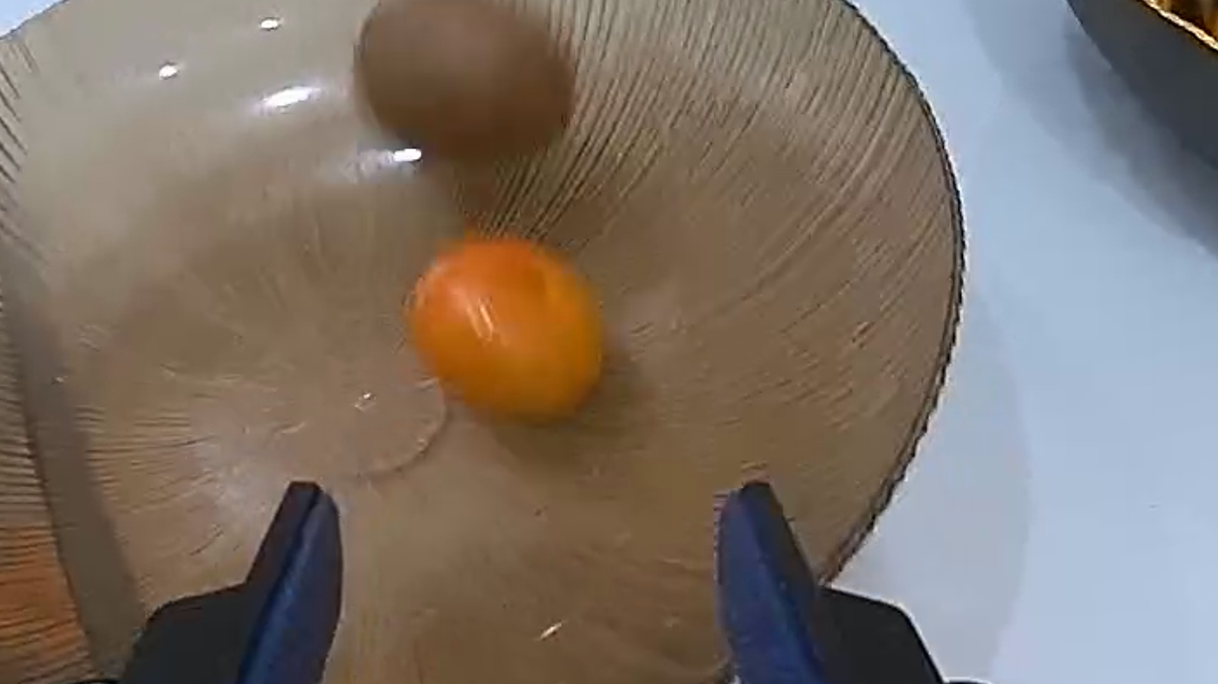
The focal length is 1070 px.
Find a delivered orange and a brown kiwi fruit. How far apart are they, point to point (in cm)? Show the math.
Delivered orange: pixel (508, 326), depth ≈ 23.5 cm
Brown kiwi fruit: pixel (465, 70), depth ≈ 28.7 cm
Gap across the image ≈ 6.6 cm
Depth gap = 28.7 − 23.5 = 5.2 cm
Total distance = √(gap across the image² + depth gap²) = √(6.6² + 5.2²) = 8.4 cm
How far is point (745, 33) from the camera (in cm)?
26.3
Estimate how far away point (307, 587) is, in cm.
10.2
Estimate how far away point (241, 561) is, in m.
0.230
